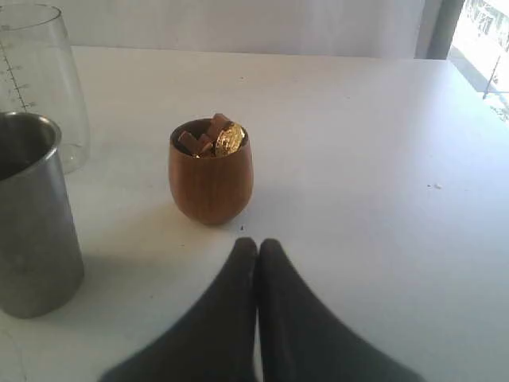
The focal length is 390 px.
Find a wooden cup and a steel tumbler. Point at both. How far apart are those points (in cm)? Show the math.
Wooden cup: at (211, 179), depth ≈ 30.8 cm
Steel tumbler: at (32, 231), depth ≈ 23.9 cm
Difference across the image ≈ 10.5 cm
Depth difference = 30.8 - 23.9 = 6.9 cm
Straight-line distance = √(difference across the image² + depth difference²) = √(10.5² + 6.9²) = 12.6 cm
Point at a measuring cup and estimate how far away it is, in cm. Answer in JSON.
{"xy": [44, 79], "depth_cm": 36.0}
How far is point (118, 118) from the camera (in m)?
0.519
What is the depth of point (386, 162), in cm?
43.7
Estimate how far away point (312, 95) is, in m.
0.584
